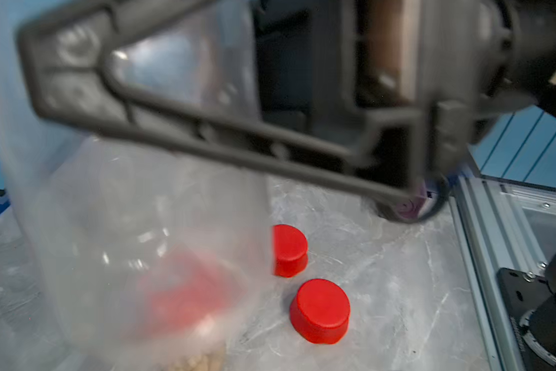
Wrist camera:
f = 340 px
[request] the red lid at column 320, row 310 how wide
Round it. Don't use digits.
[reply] seven centimetres
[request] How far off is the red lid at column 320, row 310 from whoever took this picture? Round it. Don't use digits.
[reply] forty centimetres
